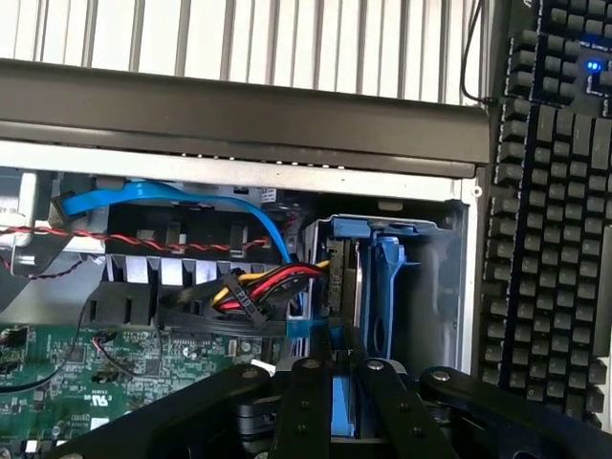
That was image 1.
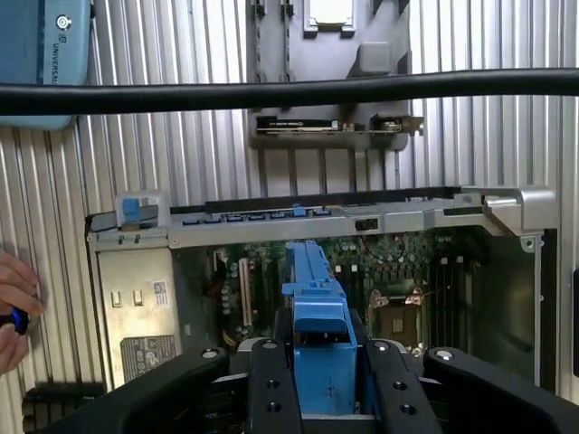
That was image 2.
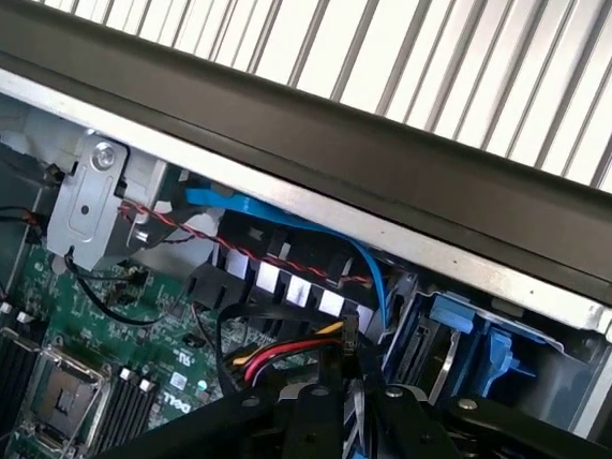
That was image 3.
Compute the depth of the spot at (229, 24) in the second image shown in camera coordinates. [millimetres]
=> Its depth is about 451 mm.
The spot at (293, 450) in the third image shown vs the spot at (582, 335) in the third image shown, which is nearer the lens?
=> The closer one is the spot at (293, 450) in the third image shown.
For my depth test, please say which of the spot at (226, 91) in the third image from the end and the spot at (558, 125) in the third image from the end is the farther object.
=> The spot at (558, 125) in the third image from the end is the farther one.
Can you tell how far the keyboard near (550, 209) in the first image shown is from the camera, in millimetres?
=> Approximately 320 mm.
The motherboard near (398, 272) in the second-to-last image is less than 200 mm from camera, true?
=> Nope.
